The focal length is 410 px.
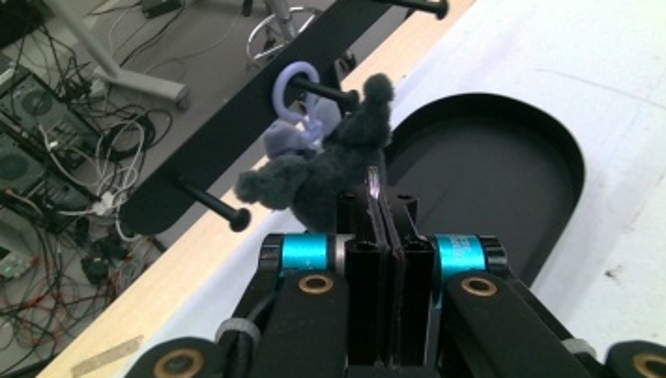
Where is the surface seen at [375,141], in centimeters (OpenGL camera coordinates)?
(2.3, 2.6, -22.7)

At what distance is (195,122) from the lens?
1.428 metres

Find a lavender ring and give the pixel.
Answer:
(296, 77)

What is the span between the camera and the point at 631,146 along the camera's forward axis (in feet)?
1.076

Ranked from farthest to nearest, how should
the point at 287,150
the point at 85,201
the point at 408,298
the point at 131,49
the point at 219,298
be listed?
the point at 131,49 → the point at 85,201 → the point at 219,298 → the point at 287,150 → the point at 408,298

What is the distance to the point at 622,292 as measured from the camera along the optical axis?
0.271m

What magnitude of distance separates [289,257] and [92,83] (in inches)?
74.51

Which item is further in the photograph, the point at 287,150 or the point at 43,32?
the point at 43,32

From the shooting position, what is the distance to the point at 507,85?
39.1cm

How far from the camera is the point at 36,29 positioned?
209.2 cm

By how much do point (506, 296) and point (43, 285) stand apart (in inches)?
57.95

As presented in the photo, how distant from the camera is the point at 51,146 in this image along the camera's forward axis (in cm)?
124.9

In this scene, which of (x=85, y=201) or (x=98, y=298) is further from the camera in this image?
(x=85, y=201)

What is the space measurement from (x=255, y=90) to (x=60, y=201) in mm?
1334

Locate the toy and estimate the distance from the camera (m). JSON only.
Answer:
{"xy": [326, 163], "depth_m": 0.220}

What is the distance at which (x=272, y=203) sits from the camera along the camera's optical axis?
0.210 m

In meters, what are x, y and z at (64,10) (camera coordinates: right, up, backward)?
(-0.885, 0.589, -1.335)

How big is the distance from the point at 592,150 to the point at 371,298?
0.331 m

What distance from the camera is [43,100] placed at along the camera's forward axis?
1.266 meters
